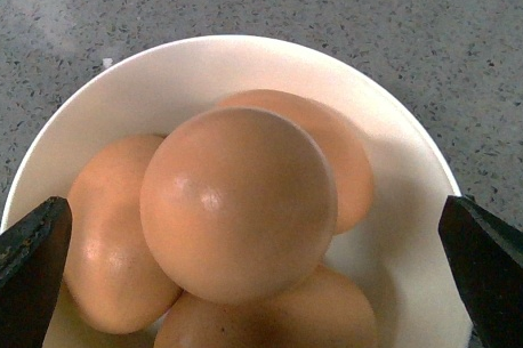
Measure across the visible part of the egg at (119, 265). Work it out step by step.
Physical size ≈ 5.0 cm
Edge pixels: (106, 146), (127, 332)
Apparent size = √((127 - 106)² + (332 - 146)²) = 187 px
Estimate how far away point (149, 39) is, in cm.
21.1
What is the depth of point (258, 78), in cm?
14.6
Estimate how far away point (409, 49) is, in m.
0.205
